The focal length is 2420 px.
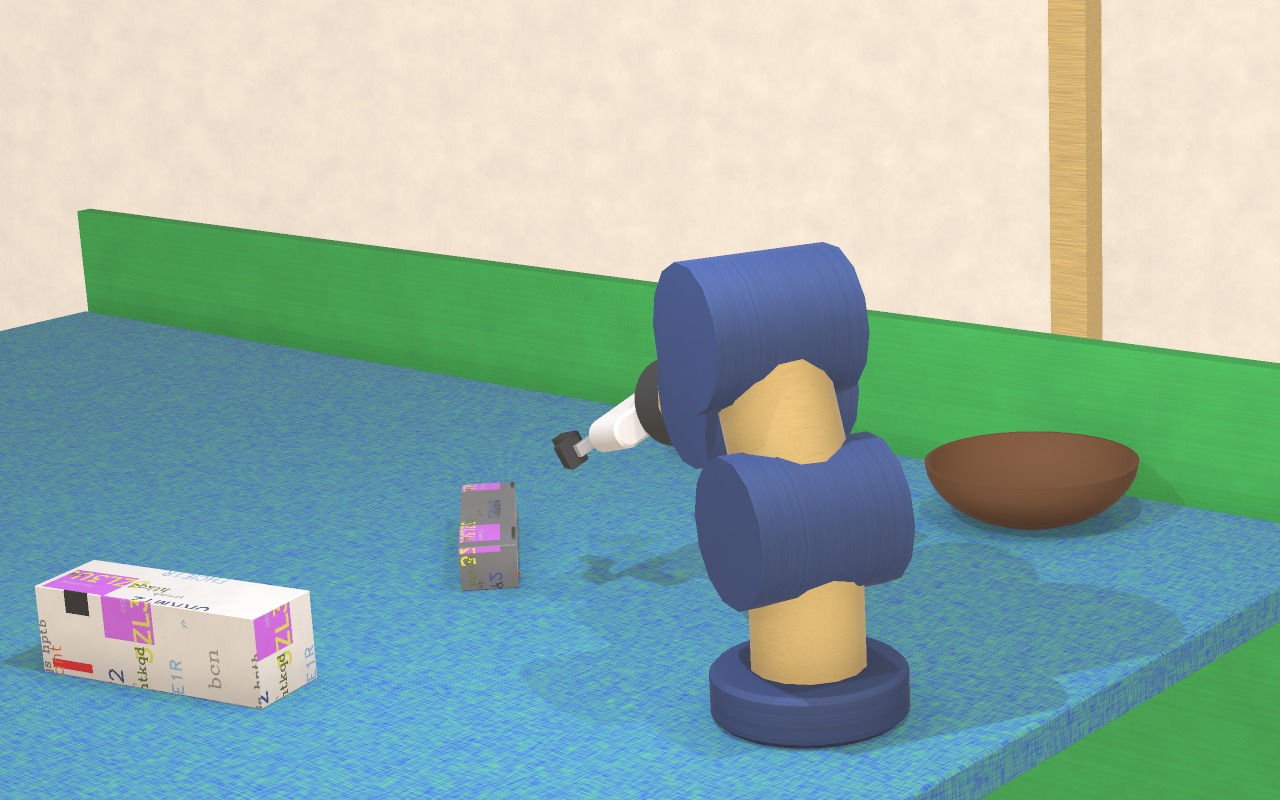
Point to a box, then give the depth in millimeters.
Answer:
(488, 537), 1934 millimeters

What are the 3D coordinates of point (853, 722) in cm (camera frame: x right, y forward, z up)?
(13.9, 157.2, -21.0)

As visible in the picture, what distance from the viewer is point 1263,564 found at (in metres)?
1.88

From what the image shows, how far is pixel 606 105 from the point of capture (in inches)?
175.90

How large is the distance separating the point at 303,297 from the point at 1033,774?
1045 mm

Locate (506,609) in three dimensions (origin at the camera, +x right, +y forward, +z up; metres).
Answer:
(-0.103, 1.873, -0.162)

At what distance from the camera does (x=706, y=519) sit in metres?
1.61

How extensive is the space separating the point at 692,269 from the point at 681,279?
1.7 centimetres

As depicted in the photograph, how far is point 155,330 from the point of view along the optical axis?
9.625 feet

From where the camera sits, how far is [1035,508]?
1.95m

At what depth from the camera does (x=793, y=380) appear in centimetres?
158.0

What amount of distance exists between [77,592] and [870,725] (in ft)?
1.94

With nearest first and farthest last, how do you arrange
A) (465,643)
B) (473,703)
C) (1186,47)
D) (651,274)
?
(473,703), (465,643), (1186,47), (651,274)

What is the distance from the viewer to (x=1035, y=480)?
6.860ft

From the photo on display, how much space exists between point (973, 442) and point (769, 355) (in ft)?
1.86

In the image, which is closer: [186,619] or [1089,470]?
[186,619]

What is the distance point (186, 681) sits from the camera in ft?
5.65

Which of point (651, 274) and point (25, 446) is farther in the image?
point (651, 274)
